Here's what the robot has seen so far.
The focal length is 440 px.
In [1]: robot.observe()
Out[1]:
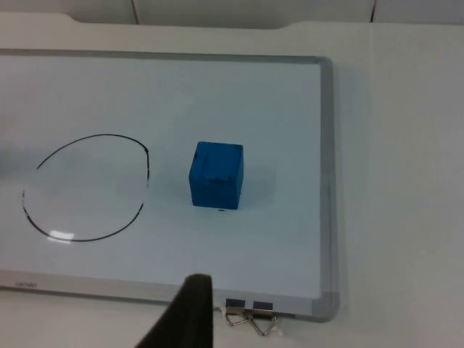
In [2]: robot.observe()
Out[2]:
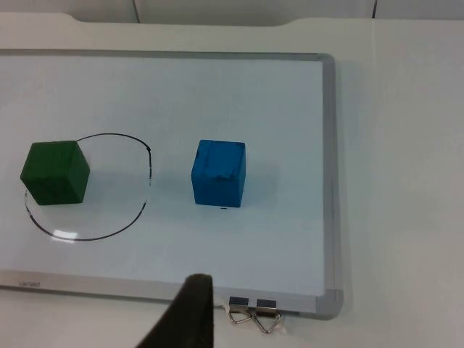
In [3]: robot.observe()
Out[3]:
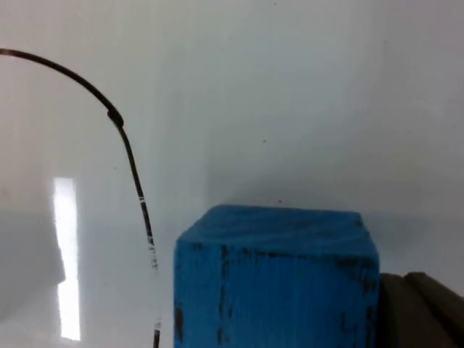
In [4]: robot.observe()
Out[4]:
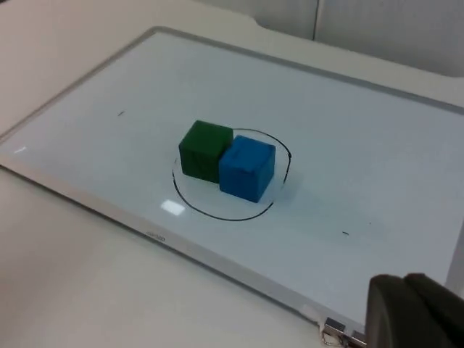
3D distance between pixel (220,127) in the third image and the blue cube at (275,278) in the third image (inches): 2.6
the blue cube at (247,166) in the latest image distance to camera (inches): 18.4
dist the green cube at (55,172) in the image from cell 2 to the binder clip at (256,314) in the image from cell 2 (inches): 9.5
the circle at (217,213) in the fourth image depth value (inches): 19.3
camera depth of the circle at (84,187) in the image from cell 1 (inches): 19.5
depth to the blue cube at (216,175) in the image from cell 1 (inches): 16.9
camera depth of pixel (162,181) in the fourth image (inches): 20.8
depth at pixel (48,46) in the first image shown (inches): 27.5
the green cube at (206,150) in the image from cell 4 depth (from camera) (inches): 19.2
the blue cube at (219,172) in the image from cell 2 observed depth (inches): 16.9
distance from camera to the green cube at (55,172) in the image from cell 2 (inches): 17.5
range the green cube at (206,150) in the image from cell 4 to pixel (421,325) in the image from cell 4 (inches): 16.1
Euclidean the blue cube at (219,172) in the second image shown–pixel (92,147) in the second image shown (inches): 7.6
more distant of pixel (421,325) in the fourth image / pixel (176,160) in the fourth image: pixel (176,160) in the fourth image
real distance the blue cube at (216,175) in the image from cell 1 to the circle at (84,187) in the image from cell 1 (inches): 6.5
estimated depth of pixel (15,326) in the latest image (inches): 16.2
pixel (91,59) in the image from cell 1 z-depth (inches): 26.0
